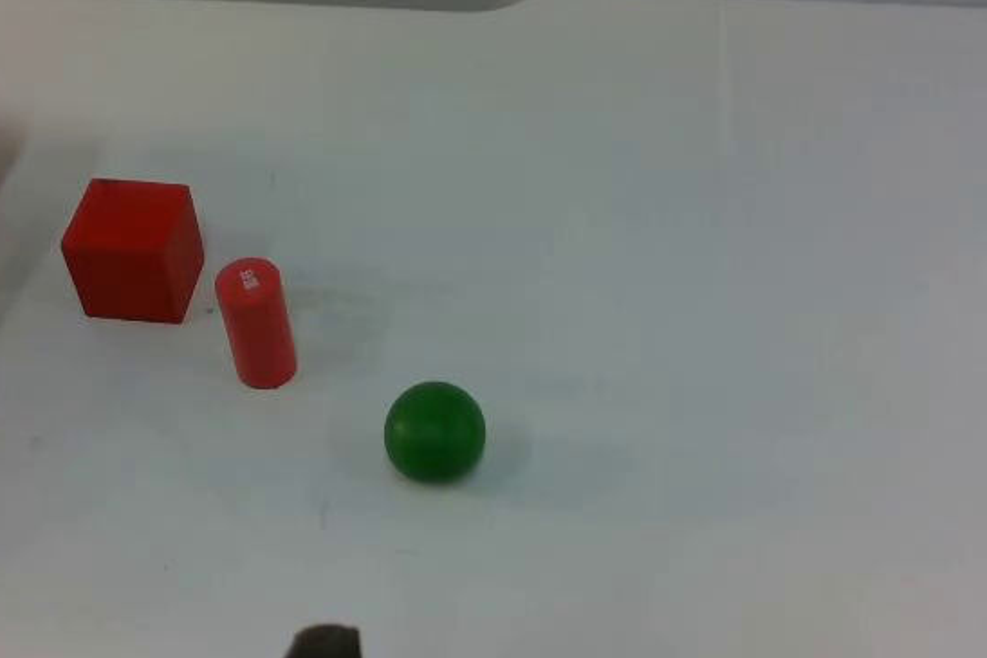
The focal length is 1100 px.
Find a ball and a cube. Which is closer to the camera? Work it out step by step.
Ball: at (433, 433), depth: about 44.4 cm
Cube: at (132, 247), depth: about 49.9 cm
Comparison: 44.4 < 49.9
Answer: ball
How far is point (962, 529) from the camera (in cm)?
43.8
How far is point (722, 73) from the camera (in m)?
0.65
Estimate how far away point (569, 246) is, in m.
0.56
